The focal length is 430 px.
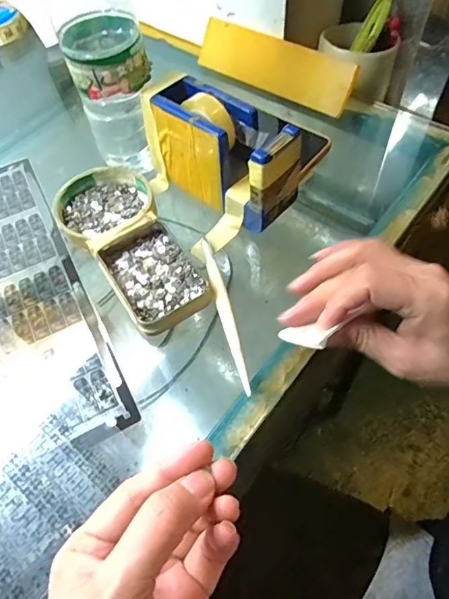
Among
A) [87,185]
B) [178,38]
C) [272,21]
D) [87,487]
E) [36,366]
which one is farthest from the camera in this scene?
[178,38]

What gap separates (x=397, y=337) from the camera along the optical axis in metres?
0.256

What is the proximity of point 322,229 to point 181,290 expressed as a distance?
0.317 m

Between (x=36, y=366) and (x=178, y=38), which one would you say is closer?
(x=36, y=366)

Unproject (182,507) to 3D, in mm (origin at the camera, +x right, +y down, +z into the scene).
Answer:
(-17, 84, 173)

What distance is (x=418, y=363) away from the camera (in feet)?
0.818

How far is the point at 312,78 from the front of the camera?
0.435 m

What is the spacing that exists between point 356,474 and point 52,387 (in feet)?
2.855

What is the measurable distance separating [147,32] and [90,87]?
0.286 m

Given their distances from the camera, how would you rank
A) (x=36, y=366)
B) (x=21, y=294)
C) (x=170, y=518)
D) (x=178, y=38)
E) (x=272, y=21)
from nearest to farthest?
1. (x=170, y=518)
2. (x=36, y=366)
3. (x=21, y=294)
4. (x=272, y=21)
5. (x=178, y=38)

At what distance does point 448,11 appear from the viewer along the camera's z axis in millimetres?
358

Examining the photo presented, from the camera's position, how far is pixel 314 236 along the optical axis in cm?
57.6

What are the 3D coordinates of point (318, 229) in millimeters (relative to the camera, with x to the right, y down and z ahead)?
(128, -95, 581)

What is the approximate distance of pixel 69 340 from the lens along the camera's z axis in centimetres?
30.5

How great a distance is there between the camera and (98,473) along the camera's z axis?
261 mm

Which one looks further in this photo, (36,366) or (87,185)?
(87,185)

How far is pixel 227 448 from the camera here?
27.0 centimetres

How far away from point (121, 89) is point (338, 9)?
0.317 m

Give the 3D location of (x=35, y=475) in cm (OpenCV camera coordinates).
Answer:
(-11.6, 10.7, 26.1)

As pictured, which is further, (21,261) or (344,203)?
(344,203)

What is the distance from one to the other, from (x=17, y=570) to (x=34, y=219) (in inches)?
10.58

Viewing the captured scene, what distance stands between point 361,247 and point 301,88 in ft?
0.848

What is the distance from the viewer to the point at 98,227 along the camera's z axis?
36.3 cm
